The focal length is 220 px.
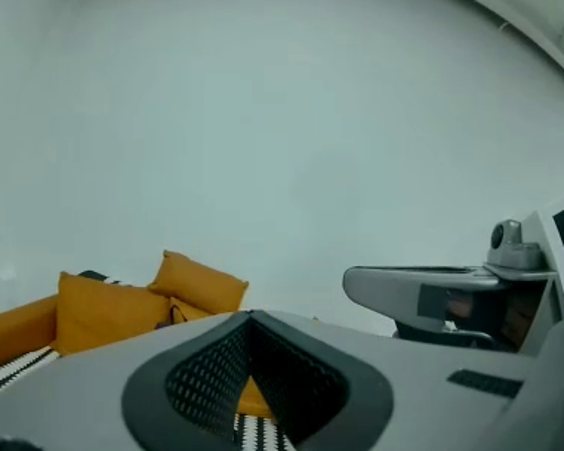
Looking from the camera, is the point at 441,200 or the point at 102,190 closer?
the point at 102,190

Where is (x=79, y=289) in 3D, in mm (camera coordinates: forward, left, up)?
(667, 799, -280)

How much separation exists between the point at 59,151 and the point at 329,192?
1395mm

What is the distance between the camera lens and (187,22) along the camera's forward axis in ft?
2.727

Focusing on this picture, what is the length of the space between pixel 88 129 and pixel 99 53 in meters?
0.496

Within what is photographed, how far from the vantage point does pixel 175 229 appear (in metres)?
0.870

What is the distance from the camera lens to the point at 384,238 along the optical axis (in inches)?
36.97

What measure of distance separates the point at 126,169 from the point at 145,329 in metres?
0.698

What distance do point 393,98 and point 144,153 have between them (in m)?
1.180

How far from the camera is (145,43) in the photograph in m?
0.816

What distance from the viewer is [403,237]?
94.7 centimetres

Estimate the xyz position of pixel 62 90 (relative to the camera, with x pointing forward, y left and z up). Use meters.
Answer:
(0.776, 1.246, 0.778)

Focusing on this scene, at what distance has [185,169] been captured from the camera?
864 mm

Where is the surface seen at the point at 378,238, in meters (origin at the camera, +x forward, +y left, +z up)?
(0.937, -0.408, -0.059)

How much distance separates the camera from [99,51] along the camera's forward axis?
788mm

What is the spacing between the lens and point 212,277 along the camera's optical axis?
81.3 cm

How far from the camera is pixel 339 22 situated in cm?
89.0

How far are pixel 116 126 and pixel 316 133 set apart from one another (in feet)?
3.102

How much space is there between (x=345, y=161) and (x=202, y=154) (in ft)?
1.992
